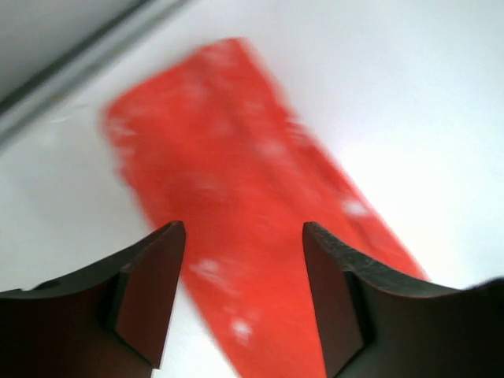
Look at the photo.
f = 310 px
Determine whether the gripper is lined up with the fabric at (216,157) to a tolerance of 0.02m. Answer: no
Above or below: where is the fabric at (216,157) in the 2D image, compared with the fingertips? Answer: above
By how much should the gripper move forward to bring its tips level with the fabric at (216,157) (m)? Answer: around 0.09m
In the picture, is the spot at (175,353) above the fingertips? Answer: no
